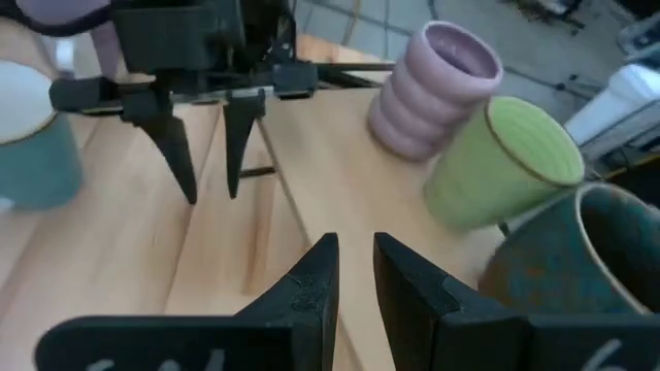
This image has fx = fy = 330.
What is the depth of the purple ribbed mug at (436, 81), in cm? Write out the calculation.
Actual size ≈ 12.2 cm
Edge pixels: (382, 142), (477, 37)
Size in pixels = sqrt((477 - 382)^2 + (142 - 37)^2) = 142 px
Depth = focal length * actual size / size in pixels = 330 * 12.2 / 142 = 28.4 cm
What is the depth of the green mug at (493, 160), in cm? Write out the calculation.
Actual size ≈ 7.8 cm
Edge pixels: (472, 118), (520, 212)
Size in pixels = sqrt((520 - 472)^2 + (212 - 118)^2) = 106 px
Depth = focal length * actual size / size in pixels = 330 * 7.8 / 106 = 24.3 cm
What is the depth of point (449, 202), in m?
0.28
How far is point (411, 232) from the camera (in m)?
0.29
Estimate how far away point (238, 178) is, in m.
0.27
